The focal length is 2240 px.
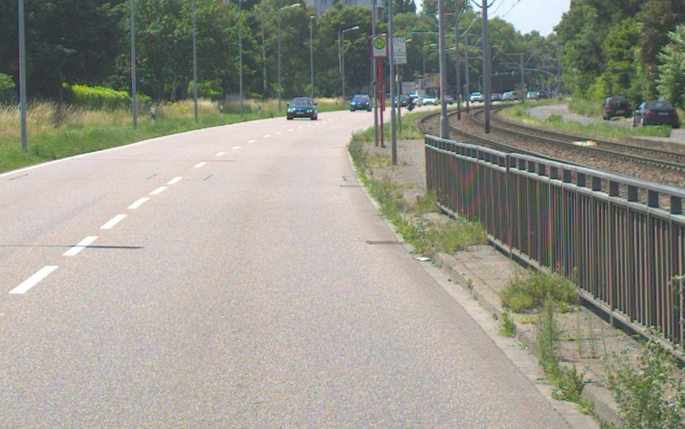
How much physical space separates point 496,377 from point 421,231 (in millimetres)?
12267

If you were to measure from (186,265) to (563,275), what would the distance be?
486 cm

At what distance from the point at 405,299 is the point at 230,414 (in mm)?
5758

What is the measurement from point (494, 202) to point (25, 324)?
945 cm

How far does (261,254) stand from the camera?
67.7ft

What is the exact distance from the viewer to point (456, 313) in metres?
15.3

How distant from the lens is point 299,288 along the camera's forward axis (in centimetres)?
1727

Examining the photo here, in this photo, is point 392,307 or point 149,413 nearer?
point 149,413

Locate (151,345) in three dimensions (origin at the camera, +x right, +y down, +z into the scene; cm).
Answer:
(-114, 78, 1328)

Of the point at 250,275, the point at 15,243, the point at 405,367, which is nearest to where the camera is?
the point at 405,367

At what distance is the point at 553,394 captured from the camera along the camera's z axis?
11.5 m

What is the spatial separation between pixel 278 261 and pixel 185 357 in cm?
702

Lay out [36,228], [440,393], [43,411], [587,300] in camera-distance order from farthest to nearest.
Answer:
[36,228]
[587,300]
[440,393]
[43,411]

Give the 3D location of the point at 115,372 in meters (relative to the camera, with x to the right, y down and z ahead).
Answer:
(-1.23, 0.85, 12.09)

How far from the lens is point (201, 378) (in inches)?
469

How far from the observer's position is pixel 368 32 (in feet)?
243

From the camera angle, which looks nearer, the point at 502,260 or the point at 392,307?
the point at 392,307

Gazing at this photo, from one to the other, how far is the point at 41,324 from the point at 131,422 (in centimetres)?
419

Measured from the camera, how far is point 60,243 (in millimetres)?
21948

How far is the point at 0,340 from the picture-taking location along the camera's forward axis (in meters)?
13.5

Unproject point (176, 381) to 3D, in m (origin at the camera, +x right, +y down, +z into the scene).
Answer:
(-0.88, 0.87, 11.80)

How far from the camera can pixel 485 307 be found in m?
15.8

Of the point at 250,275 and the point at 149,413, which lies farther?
the point at 250,275
